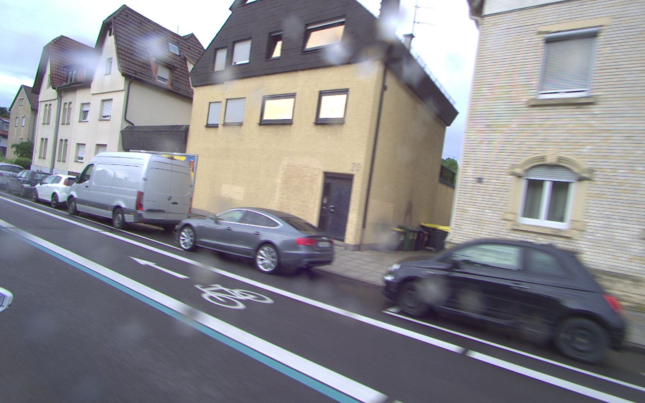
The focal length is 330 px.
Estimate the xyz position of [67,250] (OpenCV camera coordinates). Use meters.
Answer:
(-5.40, 0.80, 6.97)

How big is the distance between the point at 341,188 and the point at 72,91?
1148 inches

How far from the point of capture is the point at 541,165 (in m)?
9.06

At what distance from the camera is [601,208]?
8.16 meters

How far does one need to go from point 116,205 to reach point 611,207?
1418cm

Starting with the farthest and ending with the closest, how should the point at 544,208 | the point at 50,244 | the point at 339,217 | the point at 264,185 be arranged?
the point at 264,185
the point at 339,217
the point at 544,208
the point at 50,244

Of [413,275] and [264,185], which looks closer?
[413,275]

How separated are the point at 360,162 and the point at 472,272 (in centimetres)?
730

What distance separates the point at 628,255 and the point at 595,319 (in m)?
4.76

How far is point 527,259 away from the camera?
500 cm

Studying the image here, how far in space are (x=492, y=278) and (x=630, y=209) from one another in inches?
219

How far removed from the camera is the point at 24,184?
17.2m

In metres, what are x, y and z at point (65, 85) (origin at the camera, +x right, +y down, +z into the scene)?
(-21.67, -10.09, 27.81)

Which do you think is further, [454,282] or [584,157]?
[584,157]

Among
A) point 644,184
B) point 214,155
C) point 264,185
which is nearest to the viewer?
point 644,184

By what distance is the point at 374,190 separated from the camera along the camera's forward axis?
12.8 meters

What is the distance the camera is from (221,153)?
16493mm

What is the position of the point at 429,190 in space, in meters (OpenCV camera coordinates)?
(5.77, -1.05, 18.08)

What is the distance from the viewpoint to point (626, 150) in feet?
26.1

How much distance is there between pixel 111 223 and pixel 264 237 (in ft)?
26.5

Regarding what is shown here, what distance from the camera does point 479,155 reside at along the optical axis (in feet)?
32.1

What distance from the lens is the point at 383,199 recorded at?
44.5ft
